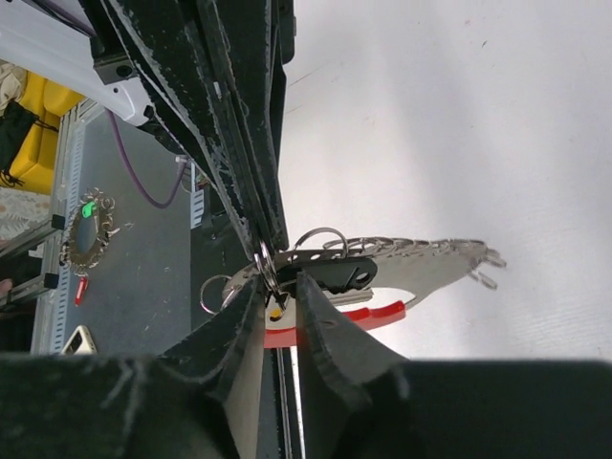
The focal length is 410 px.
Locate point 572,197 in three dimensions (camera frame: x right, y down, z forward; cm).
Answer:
(21.2, -2.5, 33.9)

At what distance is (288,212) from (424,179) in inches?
6.53

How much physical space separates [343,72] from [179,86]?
431 millimetres

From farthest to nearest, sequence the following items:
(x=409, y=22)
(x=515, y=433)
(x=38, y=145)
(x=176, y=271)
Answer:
(x=38, y=145), (x=176, y=271), (x=409, y=22), (x=515, y=433)

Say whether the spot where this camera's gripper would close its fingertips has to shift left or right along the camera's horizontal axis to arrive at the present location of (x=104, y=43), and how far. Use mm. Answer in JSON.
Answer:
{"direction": "left", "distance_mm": 71}

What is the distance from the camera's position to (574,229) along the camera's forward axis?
1.091 feet

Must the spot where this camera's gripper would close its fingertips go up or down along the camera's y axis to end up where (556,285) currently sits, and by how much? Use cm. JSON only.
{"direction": "down", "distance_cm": 2.4}

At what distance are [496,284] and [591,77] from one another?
18.8cm

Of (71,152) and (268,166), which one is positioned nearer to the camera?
(268,166)

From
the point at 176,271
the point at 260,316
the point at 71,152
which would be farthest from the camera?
the point at 71,152

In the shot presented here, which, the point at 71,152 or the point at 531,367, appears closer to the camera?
the point at 531,367

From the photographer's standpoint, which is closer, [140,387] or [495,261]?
[140,387]

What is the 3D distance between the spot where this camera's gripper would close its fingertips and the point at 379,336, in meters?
0.272

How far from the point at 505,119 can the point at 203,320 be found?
41.2cm

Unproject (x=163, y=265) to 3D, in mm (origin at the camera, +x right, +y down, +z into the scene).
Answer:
(-213, 54, 606)

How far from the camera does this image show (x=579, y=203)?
335 mm

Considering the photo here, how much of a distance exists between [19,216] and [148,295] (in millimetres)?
2222

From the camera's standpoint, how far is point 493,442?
0.098 feet

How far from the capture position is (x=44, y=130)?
7.433ft

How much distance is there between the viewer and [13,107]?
91.14 inches

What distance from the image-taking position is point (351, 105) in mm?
489

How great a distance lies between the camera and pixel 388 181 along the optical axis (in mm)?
434

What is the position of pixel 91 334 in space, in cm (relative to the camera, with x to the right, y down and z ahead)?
(-36.2, 17.6, 67.2)

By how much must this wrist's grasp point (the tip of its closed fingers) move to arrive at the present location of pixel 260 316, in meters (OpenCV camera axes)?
(-0.003, 0.005, -0.033)

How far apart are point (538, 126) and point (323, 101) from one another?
0.244 metres

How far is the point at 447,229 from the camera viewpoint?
387 millimetres

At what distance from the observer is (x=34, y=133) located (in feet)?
7.330
